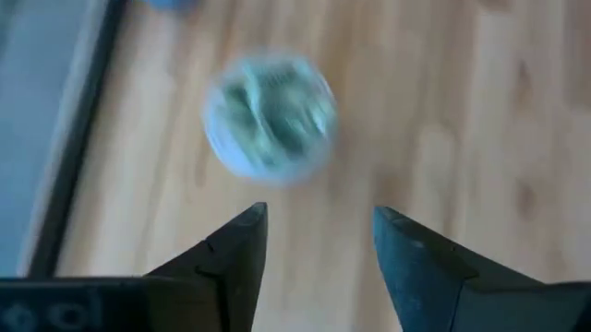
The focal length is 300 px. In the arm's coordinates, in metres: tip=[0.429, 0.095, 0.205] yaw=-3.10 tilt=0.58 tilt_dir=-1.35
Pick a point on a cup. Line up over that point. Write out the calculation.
Cup: pixel (269, 113)
Where the gripper would land: (331, 231)
Offset right in the image: about -0.045 m
Offset up in the image: about 0.088 m
Image right, in the arm's axes = (cos(yaw), sin(yaw)) = (cos(-3.10), sin(-3.10)) = (-0.999, -0.042)
Image up, in the arm's axes = (-sin(yaw), cos(yaw)) = (0.042, -0.999)
Move = offset right * image right + offset up * image up = -0.045 * (-0.999, -0.042) + 0.088 * (0.042, -0.999) = (0.049, -0.086) m
New position = tip + move = (0.429, 0.095) + (0.049, -0.086) = (0.478, 0.009) m
Distance to move = sqrt(0.049^2 + (-0.086)^2) = 0.099 m
Lined up already (within 0.02 m)? 0.099 >= 0.02, so no
